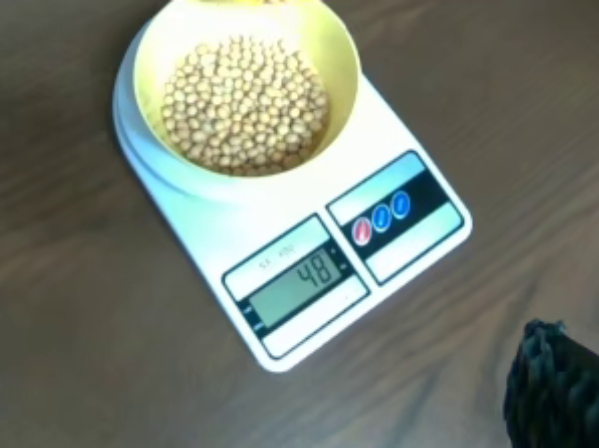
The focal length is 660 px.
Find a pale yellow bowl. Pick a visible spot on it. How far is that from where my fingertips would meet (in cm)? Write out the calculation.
Where the fingertips would meet: at (248, 371), depth ~ 9.5 cm
Pale yellow bowl: at (202, 19), depth ~ 37.9 cm
Forward = object depth - fingertip depth = 37.9 - 9.5 = 28.4 cm
Right of the fingertips ~ -3.0 cm
Down from the fingertips ~ -10.4 cm
Distance = sqrt(forward**2 + right**2 + down**2) = sqrt(28.4**2 + (-3.0)**2 + (-10.4)**2) = 30.4 cm
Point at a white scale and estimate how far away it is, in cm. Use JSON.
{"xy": [304, 258], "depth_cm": 37.4}
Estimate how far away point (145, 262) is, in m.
0.387
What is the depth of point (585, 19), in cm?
47.1
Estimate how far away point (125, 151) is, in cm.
38.6
